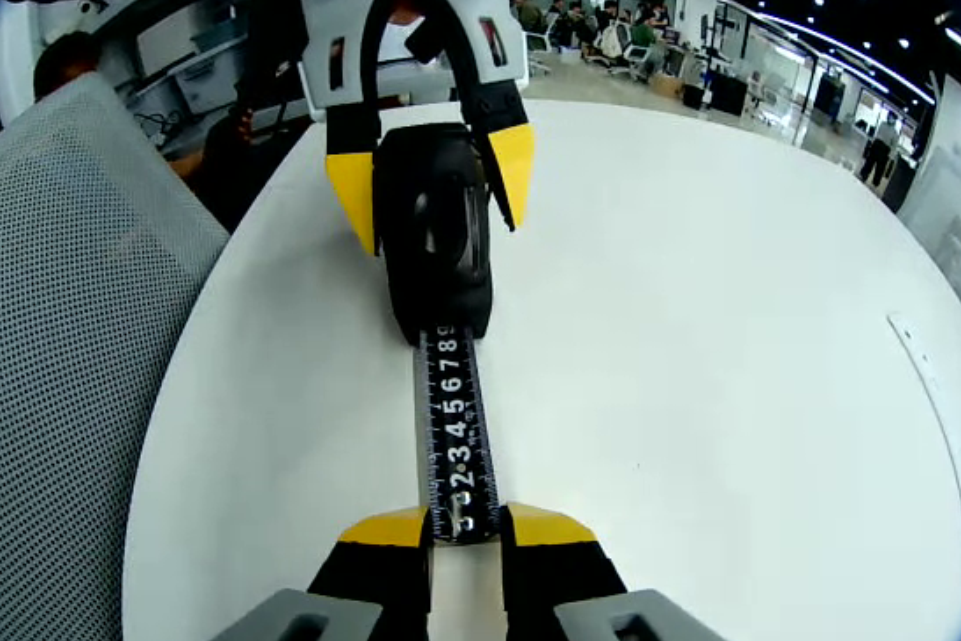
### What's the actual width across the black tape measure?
approx. 2.2 centimeters

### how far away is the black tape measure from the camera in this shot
approx. 12.7 centimeters

